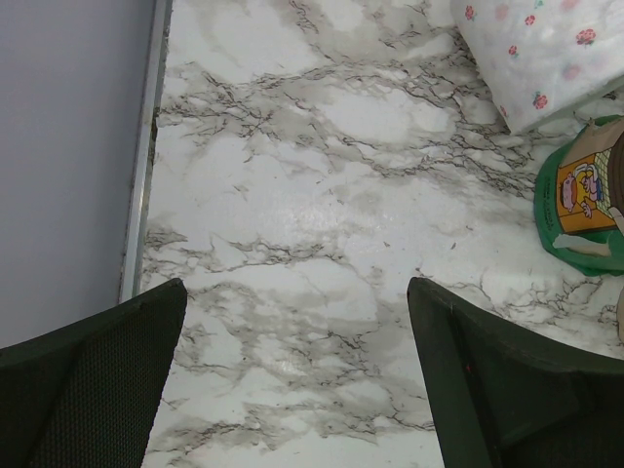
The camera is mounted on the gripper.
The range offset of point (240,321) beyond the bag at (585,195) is 3.7in.
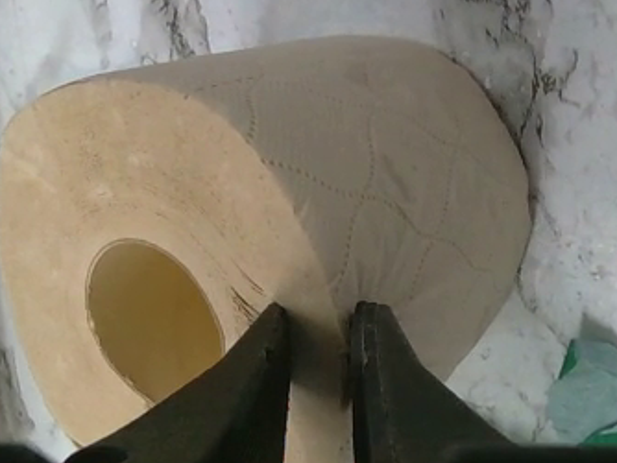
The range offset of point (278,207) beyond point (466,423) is 1.9in.
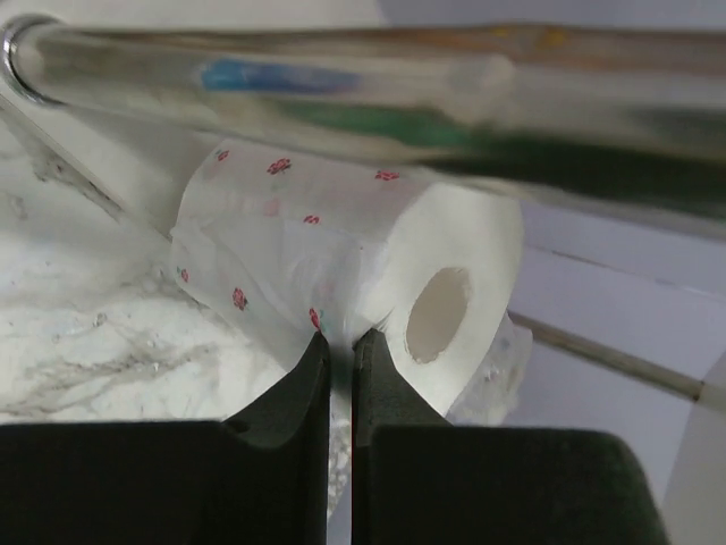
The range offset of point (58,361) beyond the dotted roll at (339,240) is 5.1in.
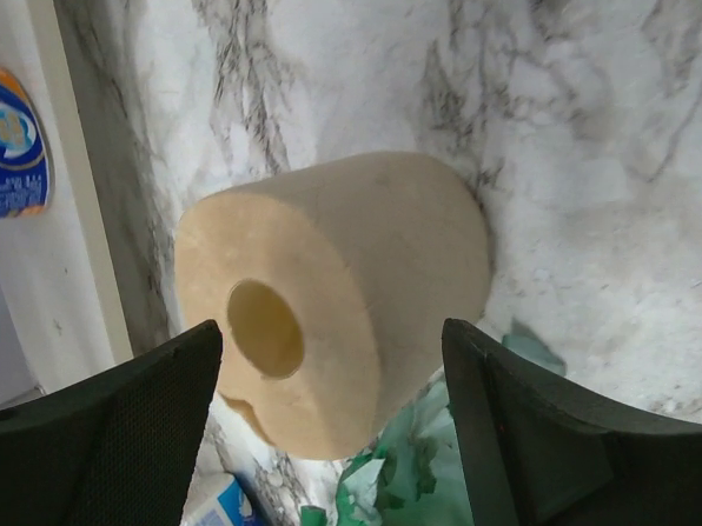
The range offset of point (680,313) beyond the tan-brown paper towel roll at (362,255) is 1.5in.
